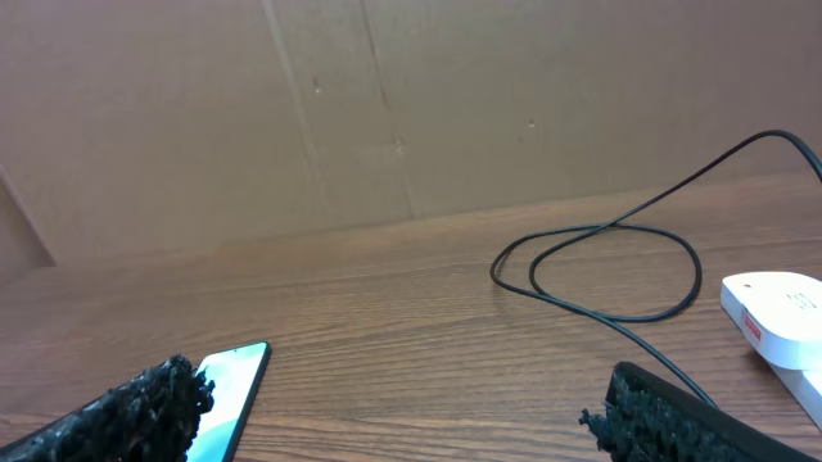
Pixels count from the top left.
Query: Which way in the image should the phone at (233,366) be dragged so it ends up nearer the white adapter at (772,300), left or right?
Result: right
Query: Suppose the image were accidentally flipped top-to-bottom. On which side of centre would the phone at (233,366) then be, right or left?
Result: left
